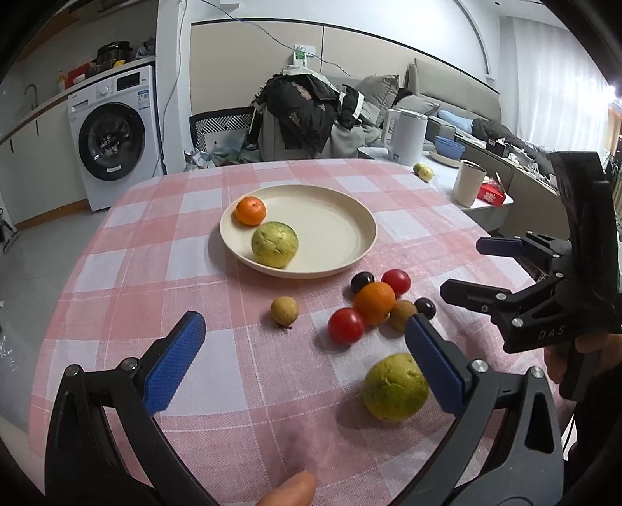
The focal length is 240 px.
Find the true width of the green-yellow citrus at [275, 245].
about 2.2 inches

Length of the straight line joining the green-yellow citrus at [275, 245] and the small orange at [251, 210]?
about 4.5 inches

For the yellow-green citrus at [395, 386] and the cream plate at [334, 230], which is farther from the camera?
the cream plate

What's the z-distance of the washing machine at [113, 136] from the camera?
about 46.2 inches

